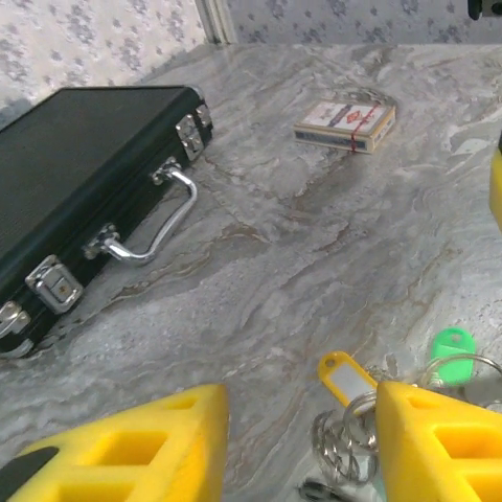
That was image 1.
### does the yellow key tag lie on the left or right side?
right

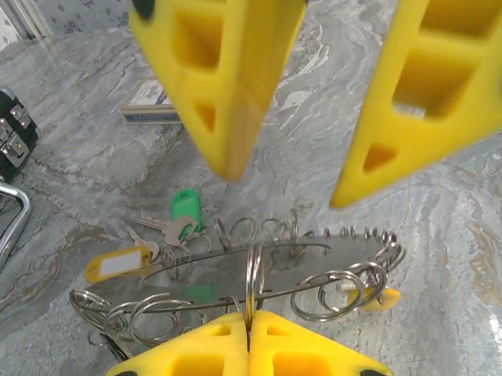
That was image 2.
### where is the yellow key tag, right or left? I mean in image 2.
left

